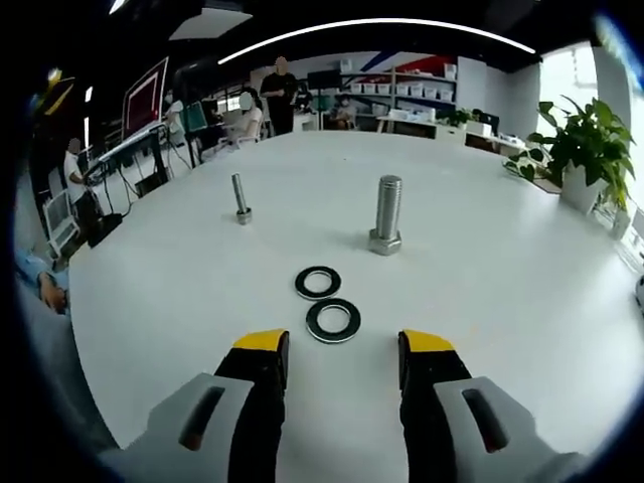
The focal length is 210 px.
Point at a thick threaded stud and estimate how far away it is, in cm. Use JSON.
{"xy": [386, 214], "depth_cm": 16.7}
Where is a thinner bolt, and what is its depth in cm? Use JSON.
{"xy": [239, 198], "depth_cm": 21.9}
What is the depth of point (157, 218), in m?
0.261
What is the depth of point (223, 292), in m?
0.145
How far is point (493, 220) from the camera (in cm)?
23.0
